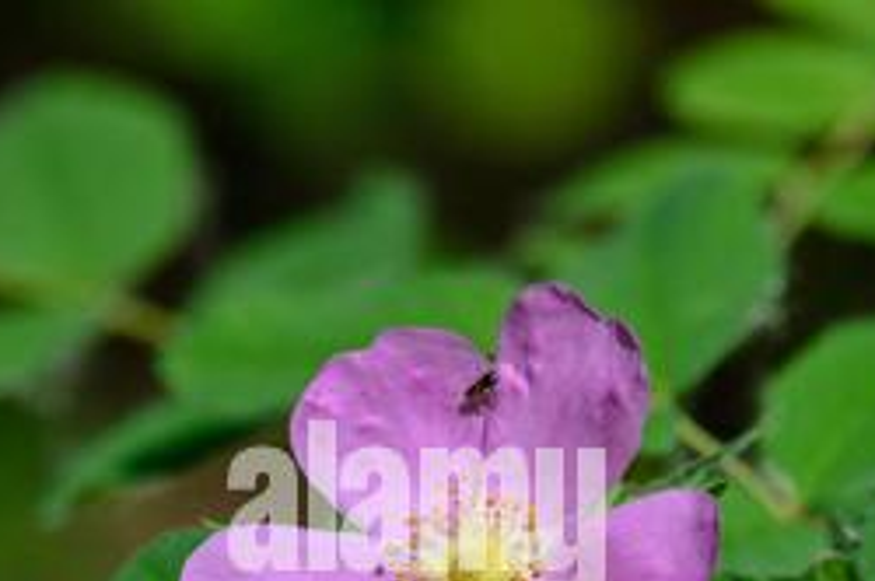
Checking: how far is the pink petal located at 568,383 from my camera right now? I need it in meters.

0.331 m.

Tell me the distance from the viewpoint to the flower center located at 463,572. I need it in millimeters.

337 mm.

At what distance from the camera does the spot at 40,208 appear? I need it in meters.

0.501 m.

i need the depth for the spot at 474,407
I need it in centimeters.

33.6 cm.

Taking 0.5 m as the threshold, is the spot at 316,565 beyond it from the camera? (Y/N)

N.

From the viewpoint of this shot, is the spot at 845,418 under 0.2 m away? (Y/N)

N.

